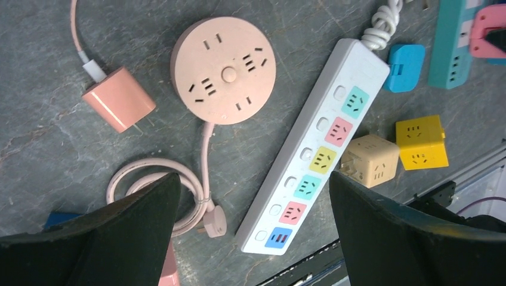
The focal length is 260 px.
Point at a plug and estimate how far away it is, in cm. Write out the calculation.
Location: (118, 98)
Edge pixels: (93, 108), (132, 76)
Apparent size = √((132 − 93)² + (108 − 76)²) = 50 px
Real size ≈ 4.1 cm
Depth = focal length × real size / apparent size = 260 × 4.1 / 50 = 21.3 cm
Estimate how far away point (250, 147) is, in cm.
32.1
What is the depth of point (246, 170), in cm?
33.1
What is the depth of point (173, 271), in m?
0.27
